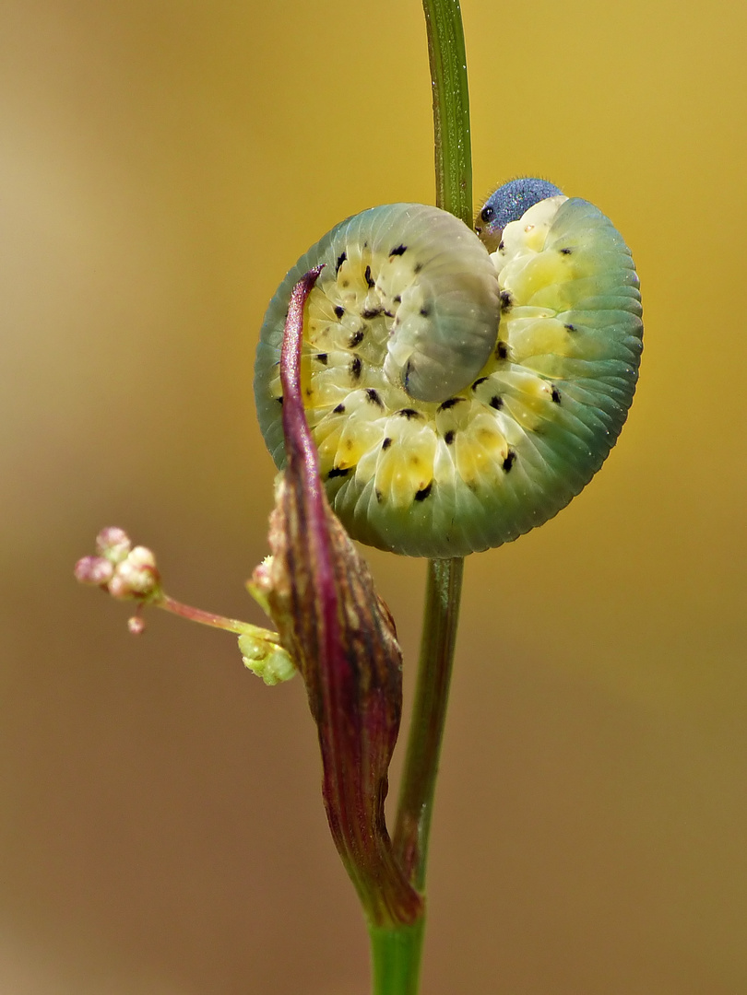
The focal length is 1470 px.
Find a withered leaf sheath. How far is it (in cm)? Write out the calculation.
Position in the image: (339, 649)
Edge pixels: (300, 282), (385, 923)
Size in the image = √((385 - 300)² + (923 - 282)²) = 647 px
Actual size ≈ 2.7 cm
Depth = focal length · actual size / size in the image = 1470 · 2.7 / 647 = 6.1 cm
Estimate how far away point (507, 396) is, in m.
0.06
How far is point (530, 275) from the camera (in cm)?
6.5
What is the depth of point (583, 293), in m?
0.06
